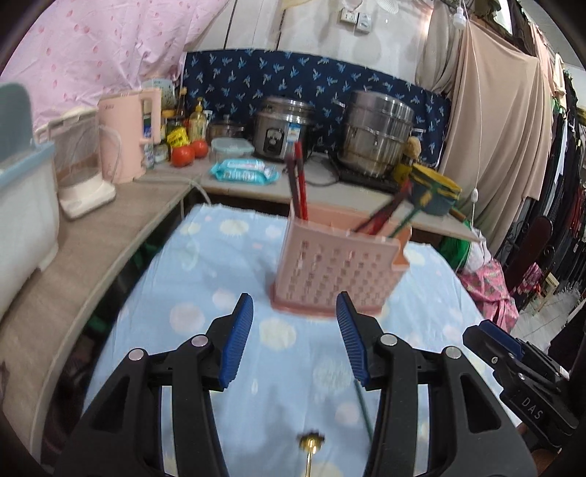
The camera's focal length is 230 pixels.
(1) dist point (131, 256) to point (297, 305), in centimeters?
Solution: 27.1
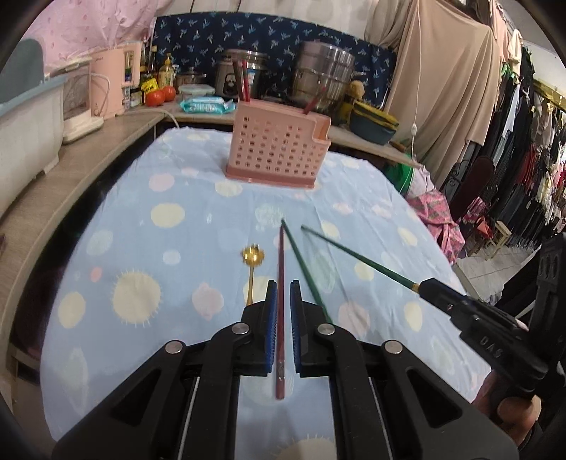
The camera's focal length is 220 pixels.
(2) dist point (336, 403) to point (289, 359), in centimeters?
Solution: 16.0
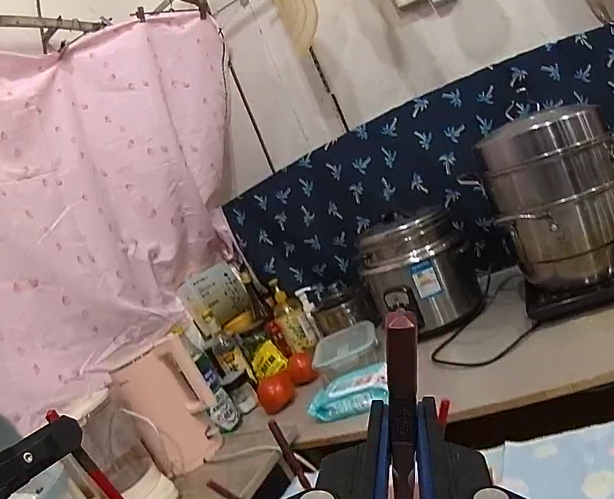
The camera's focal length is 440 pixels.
(3) dist point (592, 454) to point (597, 185), in centimeters?
Solution: 46.3
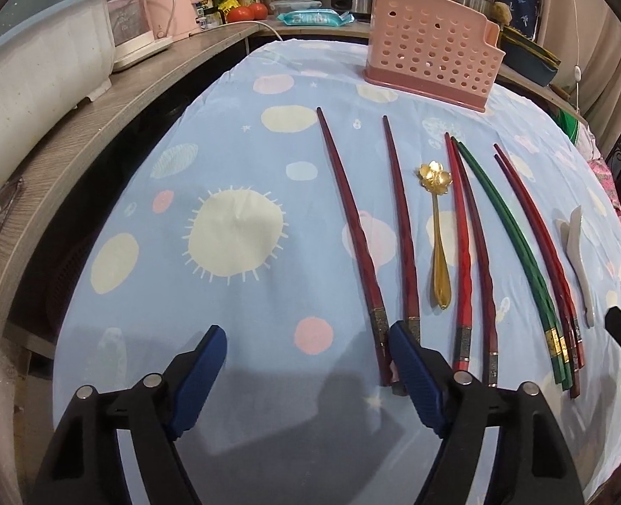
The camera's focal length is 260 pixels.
(4) dist point (204, 368) to point (277, 380), in centimeters?
Solution: 3.9
